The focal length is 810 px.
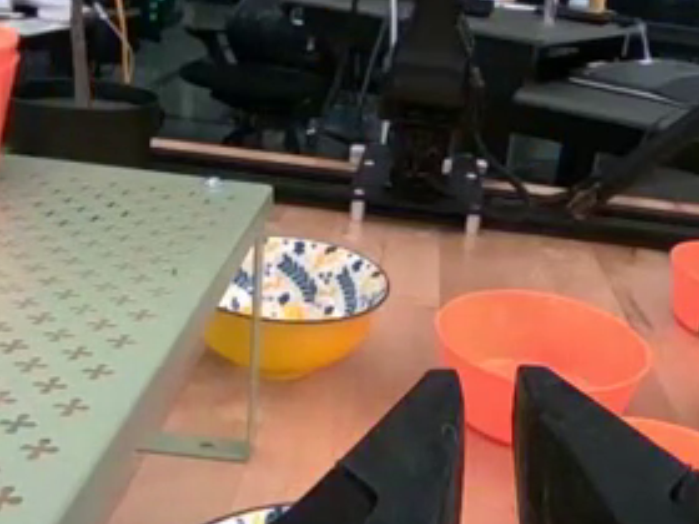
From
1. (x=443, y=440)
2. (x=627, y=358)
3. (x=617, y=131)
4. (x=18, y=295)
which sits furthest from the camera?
(x=617, y=131)

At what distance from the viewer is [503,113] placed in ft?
3.996

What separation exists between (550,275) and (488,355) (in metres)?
0.196

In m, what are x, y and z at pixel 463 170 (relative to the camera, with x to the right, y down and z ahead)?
(0.110, -0.087, 0.771)

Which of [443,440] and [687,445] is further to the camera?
[687,445]

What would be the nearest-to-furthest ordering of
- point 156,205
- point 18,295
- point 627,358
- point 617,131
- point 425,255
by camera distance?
1. point 18,295
2. point 156,205
3. point 627,358
4. point 425,255
5. point 617,131

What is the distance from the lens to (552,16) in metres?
1.399

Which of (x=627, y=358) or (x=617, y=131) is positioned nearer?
(x=627, y=358)

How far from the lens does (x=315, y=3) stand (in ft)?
4.357

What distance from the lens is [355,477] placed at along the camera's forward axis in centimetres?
7.2

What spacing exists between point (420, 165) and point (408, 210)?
4.6 cm

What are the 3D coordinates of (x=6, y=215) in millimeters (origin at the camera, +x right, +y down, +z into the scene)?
(-118, -16, 291)

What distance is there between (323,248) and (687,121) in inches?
15.76

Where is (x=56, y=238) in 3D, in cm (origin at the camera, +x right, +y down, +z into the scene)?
(-9.6, -0.8, 27.5)

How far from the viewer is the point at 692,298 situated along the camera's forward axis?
571 millimetres

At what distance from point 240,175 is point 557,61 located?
0.675m

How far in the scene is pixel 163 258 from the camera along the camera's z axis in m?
0.265

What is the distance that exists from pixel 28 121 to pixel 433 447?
0.641 meters

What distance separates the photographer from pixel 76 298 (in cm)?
23.3

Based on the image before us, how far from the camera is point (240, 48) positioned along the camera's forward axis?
267.3 cm

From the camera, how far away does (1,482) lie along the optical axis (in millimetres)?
157

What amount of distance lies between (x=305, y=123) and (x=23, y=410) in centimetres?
244.4

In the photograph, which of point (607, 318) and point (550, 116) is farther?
point (550, 116)
